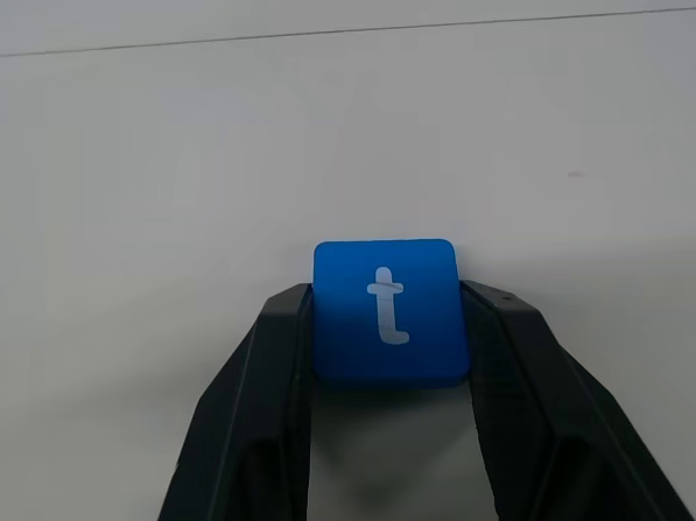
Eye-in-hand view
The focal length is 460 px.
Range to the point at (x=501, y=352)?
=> Approximately 7.2 cm.
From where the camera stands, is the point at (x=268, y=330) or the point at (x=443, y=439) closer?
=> The point at (x=268, y=330).
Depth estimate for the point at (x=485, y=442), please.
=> Approximately 8.0 cm.
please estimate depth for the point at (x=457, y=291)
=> Approximately 9.4 cm.
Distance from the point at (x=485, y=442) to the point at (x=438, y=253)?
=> Approximately 3.8 cm.
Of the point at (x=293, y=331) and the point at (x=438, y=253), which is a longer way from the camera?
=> The point at (x=438, y=253).
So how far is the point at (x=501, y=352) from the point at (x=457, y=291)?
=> Approximately 2.3 cm.
